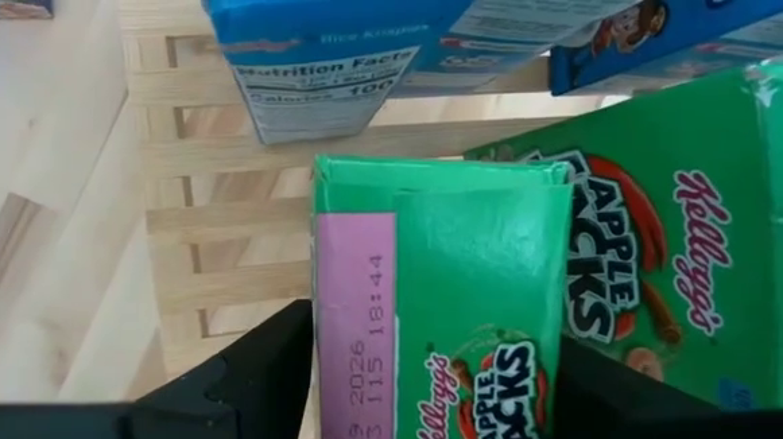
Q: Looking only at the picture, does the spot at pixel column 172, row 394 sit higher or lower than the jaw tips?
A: Lower.
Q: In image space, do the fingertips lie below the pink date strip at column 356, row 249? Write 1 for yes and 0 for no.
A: 1.
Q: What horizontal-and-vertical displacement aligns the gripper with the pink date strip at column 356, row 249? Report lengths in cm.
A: 1.0 cm to the left and 3.0 cm up.
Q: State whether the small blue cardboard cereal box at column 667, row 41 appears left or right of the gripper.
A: Right.
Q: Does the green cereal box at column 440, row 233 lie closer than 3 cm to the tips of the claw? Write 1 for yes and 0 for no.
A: 0
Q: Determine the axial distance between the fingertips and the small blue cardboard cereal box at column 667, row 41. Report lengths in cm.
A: 5.6 cm.
